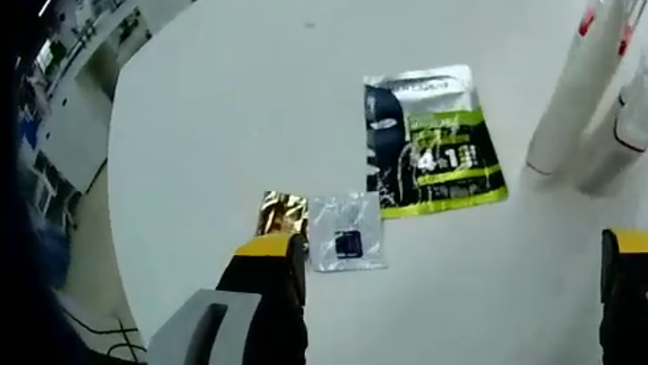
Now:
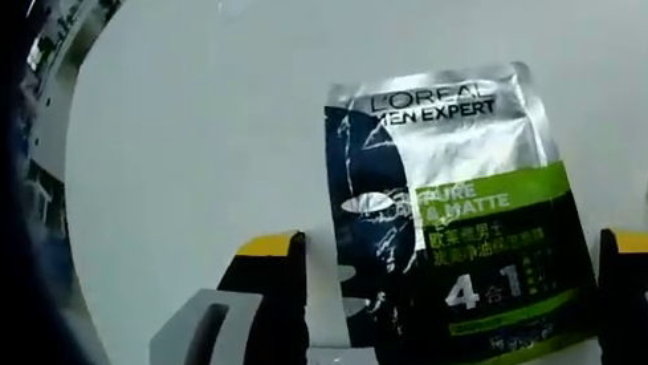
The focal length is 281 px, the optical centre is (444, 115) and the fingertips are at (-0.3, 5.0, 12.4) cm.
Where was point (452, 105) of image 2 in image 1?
[427, 85]
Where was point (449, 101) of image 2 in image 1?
[426, 83]
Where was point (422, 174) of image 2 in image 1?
[410, 110]
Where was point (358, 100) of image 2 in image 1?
[380, 83]
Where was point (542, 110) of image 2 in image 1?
[474, 87]
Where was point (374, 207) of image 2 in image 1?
[387, 125]
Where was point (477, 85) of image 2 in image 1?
[439, 77]
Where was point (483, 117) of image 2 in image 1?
[442, 89]
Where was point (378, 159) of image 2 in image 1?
[390, 105]
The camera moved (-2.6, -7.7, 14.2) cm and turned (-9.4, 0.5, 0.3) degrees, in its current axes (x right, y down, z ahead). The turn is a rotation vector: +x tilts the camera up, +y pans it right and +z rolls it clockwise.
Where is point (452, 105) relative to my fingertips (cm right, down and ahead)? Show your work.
Same point in image 1: (427, 85)
Lens distortion: small
With the camera's turn undone = (427, 85) rotated by (9.4, -0.5, -0.3) degrees = (424, 37)
Shift in y = 37 − 105 = -68 px
Pixels from centre = 37 − 115 = -78 px
Depth = (focal length × move down − pixels from centre × move ahead) / shift = (281 × (-7.7) − (-78) × 14.2) / (-68) = (-2163.7 − (-1107.6)) / (-68) = -1056.1 / (-68) = 15.5 cm
Right of the camera = (x − centre x) × depth / focal length = (452 − 444) × 15.5 / 281 = 0.4 cm
Down from the camera = (y − centre y) × depth / focal length = (105 − 115) × 15.5 / 281 = -0.6 cm
Offset = (right, down, depth) − fingertips = (0.4, -0.6, 15.5) − (-0.3, 5.0, 12.4) = (0.7, -5.6, 3.1) cm
Between the fingers? no
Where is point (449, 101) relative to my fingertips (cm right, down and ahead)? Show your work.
Same point in image 1: (426, 83)
Lens distortion: small
With the camera's turn undone = (426, 83) rotated by (9.4, -0.5, -0.3) degrees = (423, 35)
Shift in y = 35 − 101 = -66 px
Pixels from centre = 35 − 115 = -80 px
Depth = (focal length × move down − pixels from centre × move ahead) / shift = (281 × (-7.7) − (-80) × 14.2) / (-66) = (-2163.7 − (-1136)) / (-66) = -1027.7 / (-66) = 15.6 cm
Right of the camera = (x − centre x) × depth / focal length = (449 − 444) × 15.6 / 281 = 0.3 cm
Down from the camera = (y − centre y) × depth / focal length = (101 − 115) × 15.6 / 281 = -0.8 cm
Offset = (right, down, depth) − fingertips = (0.3, -0.8, 15.6) − (-0.3, 5.0, 12.4) = (0.6, -5.8, 3.2) cm
Between the fingers? no
